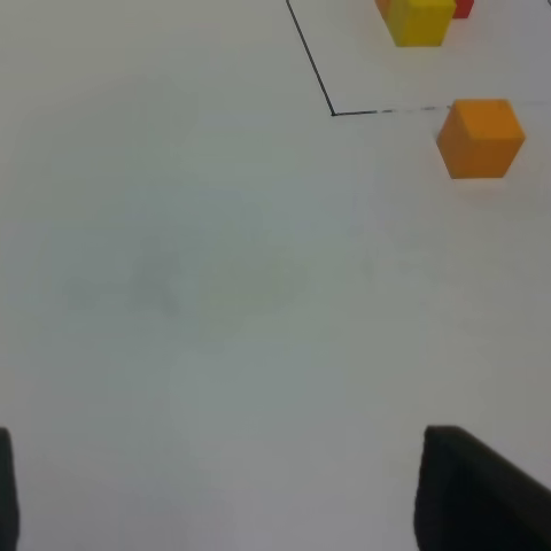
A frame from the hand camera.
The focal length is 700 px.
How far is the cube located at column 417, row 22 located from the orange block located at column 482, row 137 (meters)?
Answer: ~0.158 m
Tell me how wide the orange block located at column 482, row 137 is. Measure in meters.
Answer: ~0.060 m
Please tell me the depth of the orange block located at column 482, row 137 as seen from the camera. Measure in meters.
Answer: ~0.477 m
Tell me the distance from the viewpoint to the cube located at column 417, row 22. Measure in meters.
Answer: ~0.584 m
